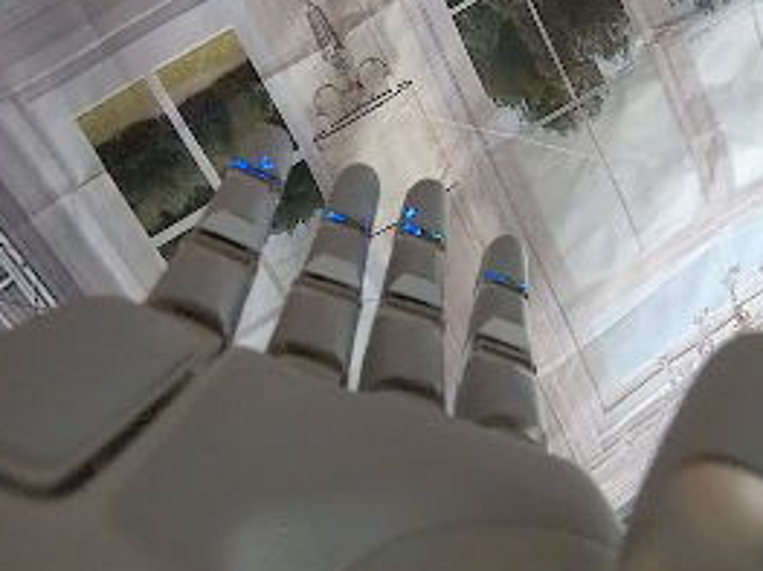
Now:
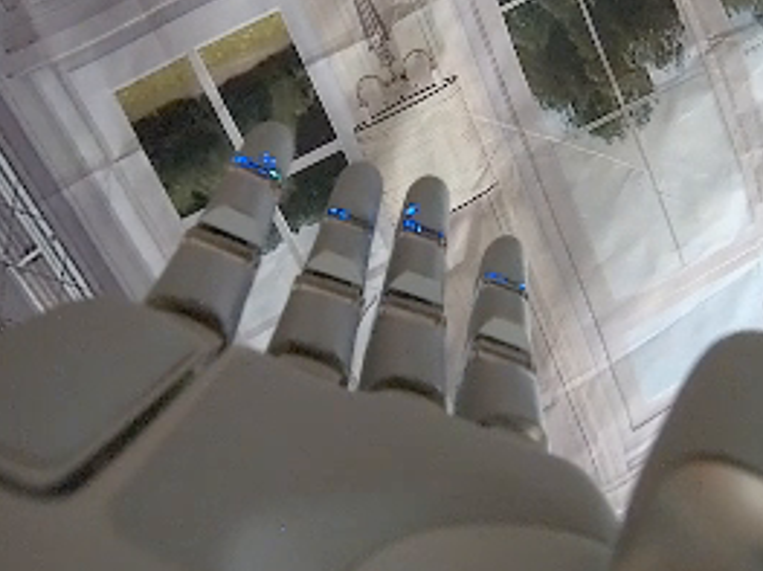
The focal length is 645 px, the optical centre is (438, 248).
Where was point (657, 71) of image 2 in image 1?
[605, 62]
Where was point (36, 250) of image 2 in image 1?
[8, 278]
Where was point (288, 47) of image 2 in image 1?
[244, 63]
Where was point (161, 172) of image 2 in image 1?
[126, 193]
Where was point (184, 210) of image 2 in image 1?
[152, 229]
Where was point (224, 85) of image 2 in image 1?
[184, 104]
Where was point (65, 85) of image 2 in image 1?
[26, 114]
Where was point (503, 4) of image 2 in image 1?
[452, 7]
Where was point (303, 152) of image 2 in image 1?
hidden
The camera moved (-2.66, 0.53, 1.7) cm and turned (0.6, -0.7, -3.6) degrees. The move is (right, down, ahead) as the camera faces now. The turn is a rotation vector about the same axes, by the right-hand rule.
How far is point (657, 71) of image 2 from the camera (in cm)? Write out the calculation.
In image 1: (605, 62)
Lens distortion: small, but non-square pixels can throw off triangulation
Estimated depth ~ 61.9 cm
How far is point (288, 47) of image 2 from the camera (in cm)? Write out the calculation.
In image 1: (244, 63)
Lens distortion: small, but non-square pixels can throw off triangulation
Estimated depth ~ 60.2 cm
